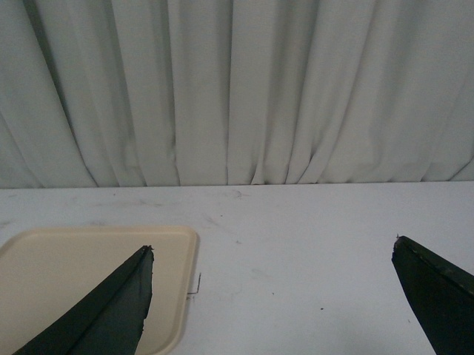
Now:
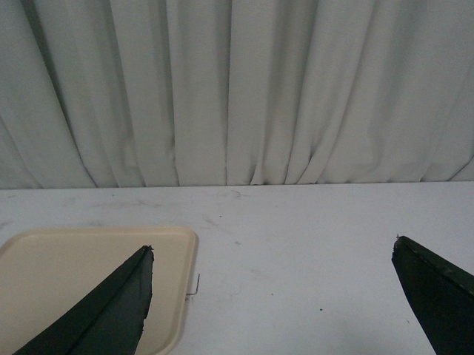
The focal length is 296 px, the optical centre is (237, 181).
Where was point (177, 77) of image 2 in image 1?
[178, 76]
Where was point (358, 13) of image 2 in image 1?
[359, 13]
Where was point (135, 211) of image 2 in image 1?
[136, 210]
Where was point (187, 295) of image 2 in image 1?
[188, 294]
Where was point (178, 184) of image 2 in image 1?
[178, 184]
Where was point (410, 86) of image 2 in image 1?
[411, 86]
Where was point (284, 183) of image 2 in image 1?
[284, 182]
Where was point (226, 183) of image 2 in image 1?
[227, 183]
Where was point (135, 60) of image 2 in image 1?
[137, 59]
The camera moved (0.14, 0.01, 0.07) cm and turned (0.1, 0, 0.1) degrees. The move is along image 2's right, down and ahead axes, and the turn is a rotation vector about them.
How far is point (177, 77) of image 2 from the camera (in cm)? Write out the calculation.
In image 1: (178, 76)
Lens distortion: small
Corrected for the turn = (178, 76) rotated by (-0.1, 0, -0.1) degrees = (178, 77)
Parallax in x = 178 − 177 = 1 px, too small to triangulate
Estimated depth ≈ 47.8 cm
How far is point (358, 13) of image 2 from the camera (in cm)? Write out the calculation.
In image 1: (359, 13)
Lens distortion: small
Corrected for the turn = (359, 13) rotated by (-0.1, 0, -0.1) degrees = (359, 13)
Parallax in x = 359 − 358 = 1 px, too small to triangulate
Estimated depth ≈ 43.0 cm
